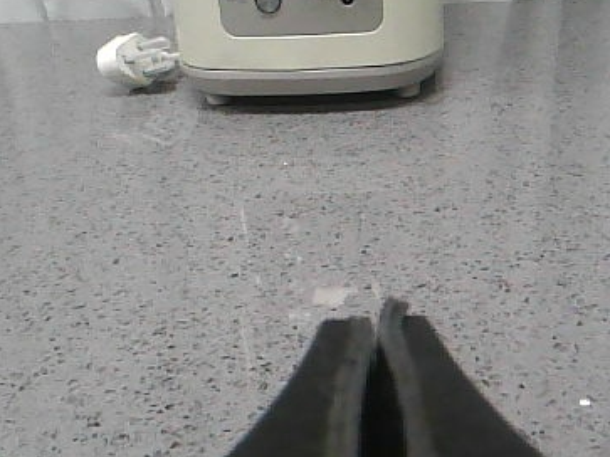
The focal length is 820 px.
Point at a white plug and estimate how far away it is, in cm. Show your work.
Pixel: (133, 59)
Opposite edges: (137, 34), (137, 86)
Apparent span = 86 - 34 = 52 px
Actual span: about 3.2 cm
Depth = focal length * actual span / apparent span = 820 * 3.2 / 52 = 50.5 cm
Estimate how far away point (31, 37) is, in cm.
63.6
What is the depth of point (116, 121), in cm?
45.3
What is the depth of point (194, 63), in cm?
44.2
